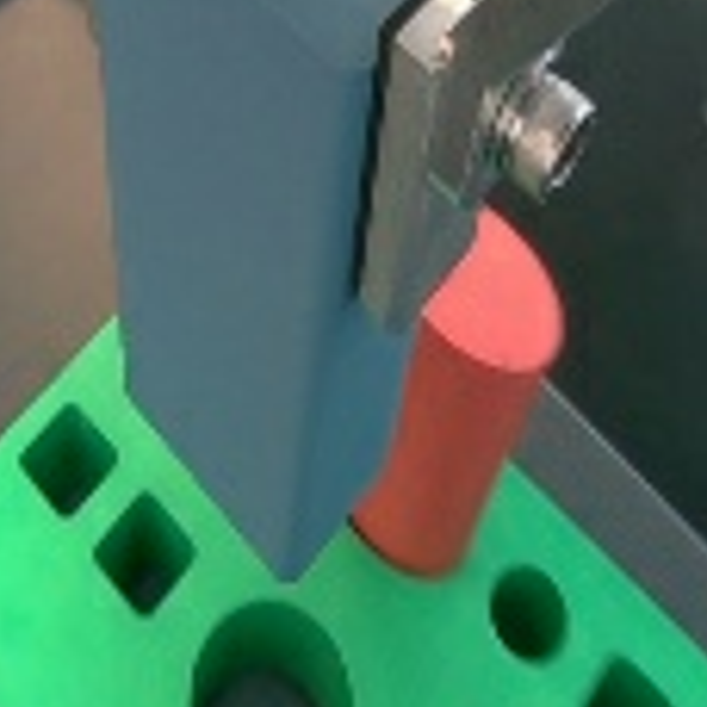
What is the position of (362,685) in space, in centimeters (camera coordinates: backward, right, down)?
(-32.2, 0.2, 8.1)

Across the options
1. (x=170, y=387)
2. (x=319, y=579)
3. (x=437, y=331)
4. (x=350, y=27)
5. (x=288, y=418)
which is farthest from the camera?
(x=319, y=579)

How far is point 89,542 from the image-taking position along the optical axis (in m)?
0.326

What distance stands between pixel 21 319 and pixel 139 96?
294mm

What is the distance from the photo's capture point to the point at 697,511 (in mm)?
418

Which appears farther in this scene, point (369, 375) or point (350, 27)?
point (369, 375)

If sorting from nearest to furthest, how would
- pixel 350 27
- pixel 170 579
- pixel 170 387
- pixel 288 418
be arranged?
pixel 350 27 → pixel 288 418 → pixel 170 387 → pixel 170 579

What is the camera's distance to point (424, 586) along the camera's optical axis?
339 millimetres

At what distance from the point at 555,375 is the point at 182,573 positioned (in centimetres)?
18.0

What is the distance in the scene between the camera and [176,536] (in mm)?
344

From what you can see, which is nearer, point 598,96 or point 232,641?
point 232,641

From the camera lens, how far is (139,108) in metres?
0.145

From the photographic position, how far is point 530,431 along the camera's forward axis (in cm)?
43.0

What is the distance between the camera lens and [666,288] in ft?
1.300

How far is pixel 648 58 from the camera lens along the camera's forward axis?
372 mm

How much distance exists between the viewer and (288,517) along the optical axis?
6.80 inches

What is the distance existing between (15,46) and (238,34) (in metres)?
0.400

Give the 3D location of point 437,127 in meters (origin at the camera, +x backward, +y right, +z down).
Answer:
(-0.115, 0.010, -0.020)

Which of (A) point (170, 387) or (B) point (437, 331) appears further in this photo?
(B) point (437, 331)

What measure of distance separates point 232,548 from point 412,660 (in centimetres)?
6.6

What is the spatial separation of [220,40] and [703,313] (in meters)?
0.306

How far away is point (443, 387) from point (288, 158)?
5.85 inches

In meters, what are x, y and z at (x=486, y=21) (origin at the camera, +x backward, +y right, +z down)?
(-0.111, 0.015, -0.028)
